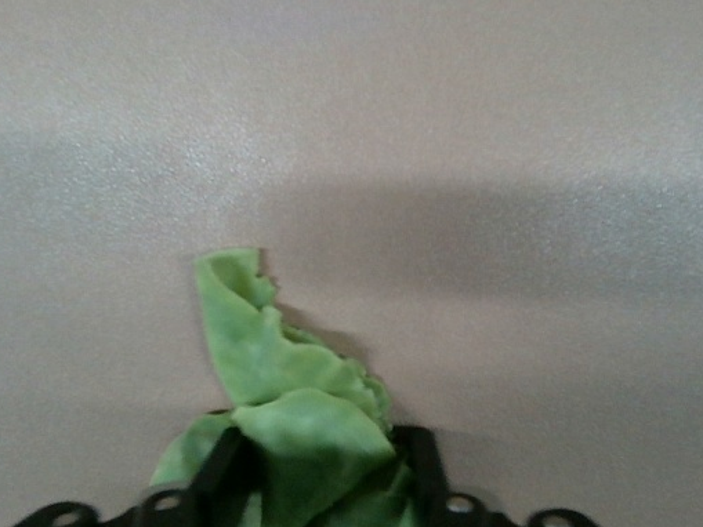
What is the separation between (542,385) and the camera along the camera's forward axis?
0.492ft

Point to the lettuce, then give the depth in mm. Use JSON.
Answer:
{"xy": [296, 451], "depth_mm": 135}

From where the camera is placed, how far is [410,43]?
0.140m

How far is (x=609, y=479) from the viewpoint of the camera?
0.501ft

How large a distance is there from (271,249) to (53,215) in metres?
0.061

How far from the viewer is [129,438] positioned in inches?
6.09

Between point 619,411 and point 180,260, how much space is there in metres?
0.131

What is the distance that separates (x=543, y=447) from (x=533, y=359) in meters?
0.027

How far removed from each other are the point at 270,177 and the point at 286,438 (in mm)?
68

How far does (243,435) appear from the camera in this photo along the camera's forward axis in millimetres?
147

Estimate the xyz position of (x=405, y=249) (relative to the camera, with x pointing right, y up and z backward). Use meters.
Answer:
(0.015, 0.004, -0.146)

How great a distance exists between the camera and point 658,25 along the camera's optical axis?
13.8 cm

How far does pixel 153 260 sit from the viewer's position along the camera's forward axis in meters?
0.148

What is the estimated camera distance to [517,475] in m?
0.153

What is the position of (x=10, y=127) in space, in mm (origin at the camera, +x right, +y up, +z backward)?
(-92, 37, -145)
